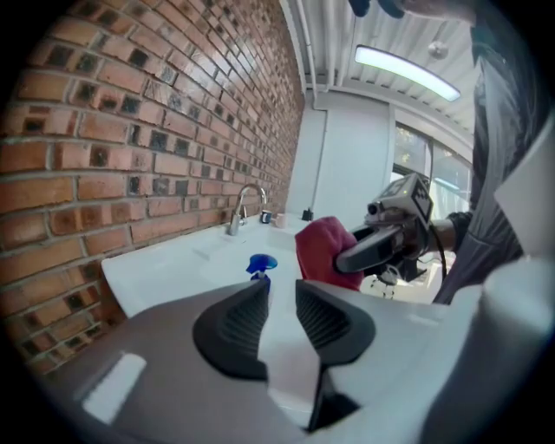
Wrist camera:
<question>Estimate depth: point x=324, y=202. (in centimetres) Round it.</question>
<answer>183 centimetres</answer>
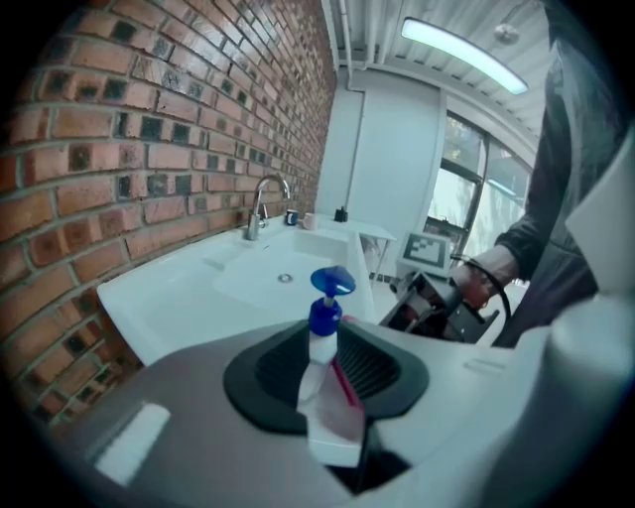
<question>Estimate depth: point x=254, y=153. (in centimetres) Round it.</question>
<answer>52 centimetres</answer>
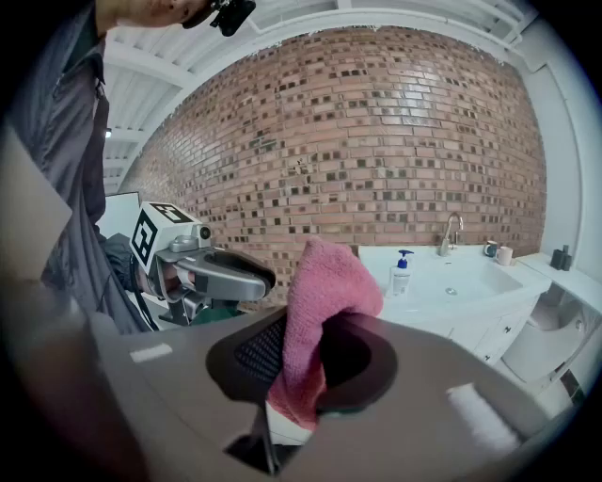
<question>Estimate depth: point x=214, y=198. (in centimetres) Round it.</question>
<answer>107 centimetres</answer>
